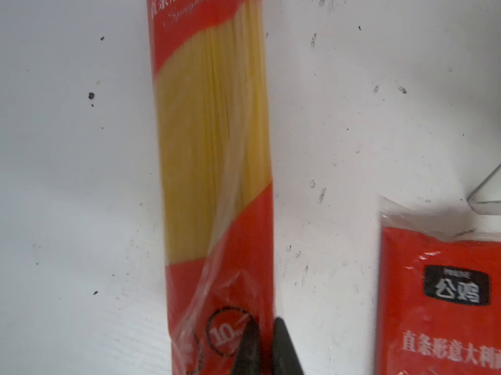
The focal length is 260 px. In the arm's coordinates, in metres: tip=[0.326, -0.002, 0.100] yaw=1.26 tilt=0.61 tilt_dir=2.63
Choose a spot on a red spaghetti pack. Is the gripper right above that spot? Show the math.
Red spaghetti pack: pixel (446, 370)
Where the gripper would land: (242, 277)
Error right in the picture ≈ 0.141 m
Error up in the picture ≈ -0.061 m
Picture right, in the arm's axes = (cos(yaw), sin(yaw)) = (cos(1.26), sin(1.26)) = (0.306, 0.952)
Picture up, in the arm's axes = (-sin(yaw), cos(yaw)) = (-0.952, 0.306)
Move = error right × picture right + error up × picture up = 0.141 × (0.306, 0.952) + (-0.061) × (-0.952, 0.306) = (0.101, 0.116) m
Goal = tip + move = (0.326, -0.002) + (0.101, 0.116) = (0.427, 0.114) m
Distance to move = √(0.101² + 0.116²) = 0.154 m
Lined up (within 0.02 m)? 0.154 ≥ 0.02, so no
